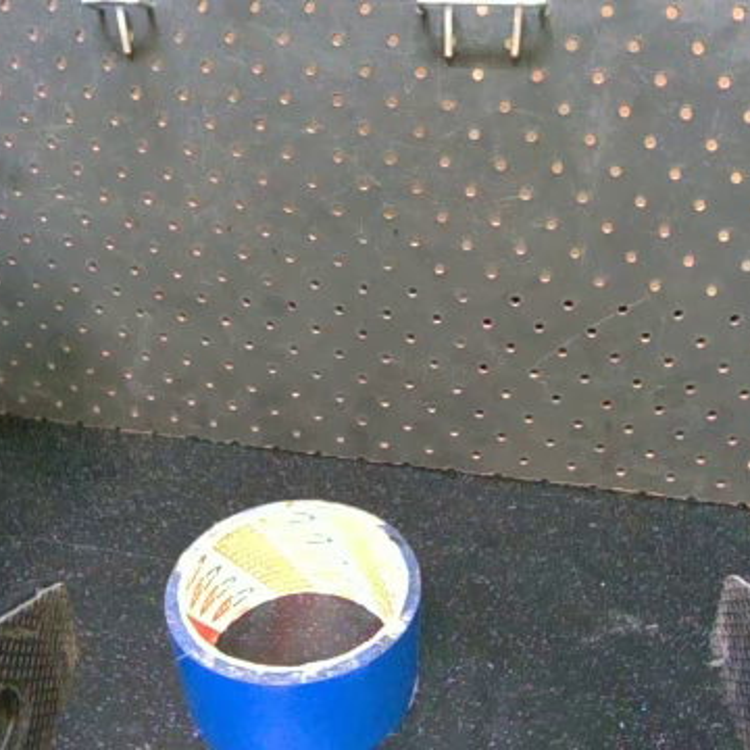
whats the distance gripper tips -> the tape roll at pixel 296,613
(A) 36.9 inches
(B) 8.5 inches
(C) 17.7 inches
(B) 8.5 inches
